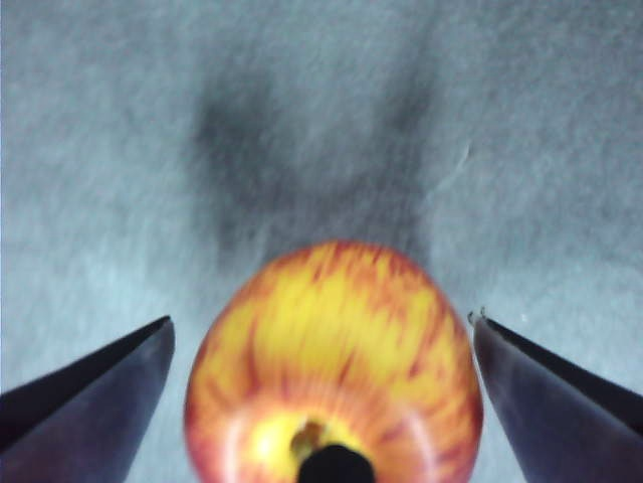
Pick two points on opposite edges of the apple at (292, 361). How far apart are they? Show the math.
True size ≈ 6.4 cm
Edge pixels: (195, 361), (471, 361)
Size in the image = 471 - 195 = 276 px
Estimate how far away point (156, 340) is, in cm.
11.4
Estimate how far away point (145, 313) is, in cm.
16.0
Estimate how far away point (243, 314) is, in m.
0.103
